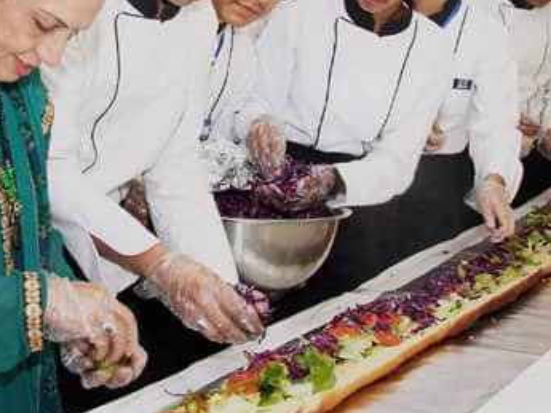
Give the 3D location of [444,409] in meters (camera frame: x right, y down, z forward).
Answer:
(0.24, 0.29, 1.88)

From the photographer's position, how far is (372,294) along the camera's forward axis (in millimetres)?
2523

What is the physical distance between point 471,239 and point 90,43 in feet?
4.13

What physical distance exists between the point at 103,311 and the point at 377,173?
1.38 meters

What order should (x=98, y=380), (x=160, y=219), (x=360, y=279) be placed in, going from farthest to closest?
(x=360, y=279) > (x=160, y=219) > (x=98, y=380)

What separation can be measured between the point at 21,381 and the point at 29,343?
240mm

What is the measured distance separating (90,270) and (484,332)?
72 centimetres

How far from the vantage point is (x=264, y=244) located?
230cm

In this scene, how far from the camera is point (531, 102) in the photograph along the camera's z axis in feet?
14.9

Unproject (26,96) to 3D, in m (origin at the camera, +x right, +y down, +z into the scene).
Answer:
(-0.35, -0.15, 1.69)

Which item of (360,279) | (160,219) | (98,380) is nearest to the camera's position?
(98,380)

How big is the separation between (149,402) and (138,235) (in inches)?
12.4

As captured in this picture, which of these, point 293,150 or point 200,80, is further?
point 293,150

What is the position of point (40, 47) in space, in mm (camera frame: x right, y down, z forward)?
(-296, -201, 1536)

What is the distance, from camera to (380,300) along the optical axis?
234cm

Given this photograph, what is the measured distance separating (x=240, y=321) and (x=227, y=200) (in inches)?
24.8

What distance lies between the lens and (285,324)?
2.25m

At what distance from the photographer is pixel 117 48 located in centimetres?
223

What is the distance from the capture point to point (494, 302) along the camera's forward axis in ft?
8.07

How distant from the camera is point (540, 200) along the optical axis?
3.76 m

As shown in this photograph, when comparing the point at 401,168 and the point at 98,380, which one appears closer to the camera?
the point at 98,380

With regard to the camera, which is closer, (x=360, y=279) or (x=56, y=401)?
(x=56, y=401)

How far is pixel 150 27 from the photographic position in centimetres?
224
